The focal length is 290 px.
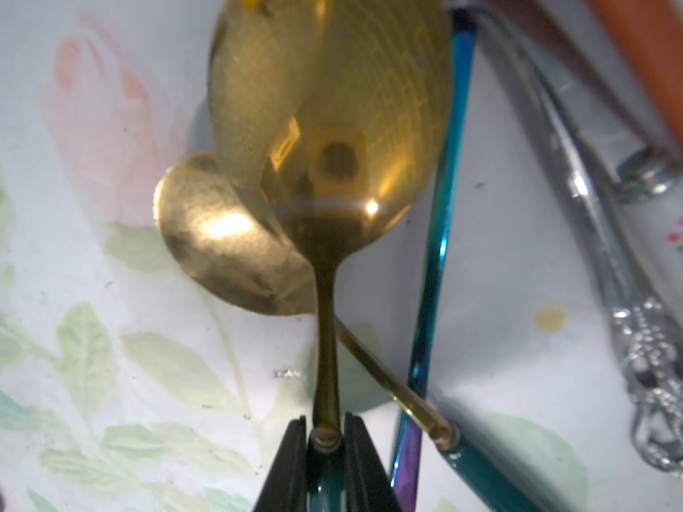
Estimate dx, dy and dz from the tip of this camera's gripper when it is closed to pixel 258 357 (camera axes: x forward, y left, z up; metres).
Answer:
(0.003, 0.021, 0.019)

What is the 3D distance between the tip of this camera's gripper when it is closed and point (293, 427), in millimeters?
12

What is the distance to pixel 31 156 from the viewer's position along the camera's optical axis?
80 millimetres

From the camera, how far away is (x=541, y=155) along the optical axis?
0.068 m

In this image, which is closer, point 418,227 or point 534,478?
point 418,227

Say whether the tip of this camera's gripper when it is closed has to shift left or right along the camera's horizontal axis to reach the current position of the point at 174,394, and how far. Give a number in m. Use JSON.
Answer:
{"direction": "left", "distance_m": 0.059}

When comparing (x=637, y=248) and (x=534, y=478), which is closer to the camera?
(x=637, y=248)

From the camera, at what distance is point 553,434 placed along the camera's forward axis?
9.5 cm

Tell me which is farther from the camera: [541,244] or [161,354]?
[161,354]

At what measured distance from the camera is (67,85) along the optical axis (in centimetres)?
7.2

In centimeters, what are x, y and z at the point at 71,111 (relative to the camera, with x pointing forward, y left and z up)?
(7.4, 7.6, 3.8)

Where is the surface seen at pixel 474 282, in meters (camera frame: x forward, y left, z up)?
(0.080, -0.035, -0.007)

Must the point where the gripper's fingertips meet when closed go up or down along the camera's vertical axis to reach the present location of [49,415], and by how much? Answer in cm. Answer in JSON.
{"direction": "down", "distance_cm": 2.0}

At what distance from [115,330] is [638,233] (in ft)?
0.522

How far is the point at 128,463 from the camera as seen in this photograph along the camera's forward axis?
0.426ft

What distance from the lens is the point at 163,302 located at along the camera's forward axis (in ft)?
0.308

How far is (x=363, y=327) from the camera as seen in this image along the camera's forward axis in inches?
3.46

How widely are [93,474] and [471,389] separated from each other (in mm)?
190

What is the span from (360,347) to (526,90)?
72 millimetres

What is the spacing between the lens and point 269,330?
9.3 centimetres

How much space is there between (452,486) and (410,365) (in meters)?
0.054

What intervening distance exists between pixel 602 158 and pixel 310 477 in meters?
0.100

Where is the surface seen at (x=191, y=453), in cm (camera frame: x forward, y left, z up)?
(12.1, 6.7, -8.2)

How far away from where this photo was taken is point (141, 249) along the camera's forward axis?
87mm

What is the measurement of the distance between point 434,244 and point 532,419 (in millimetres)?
63
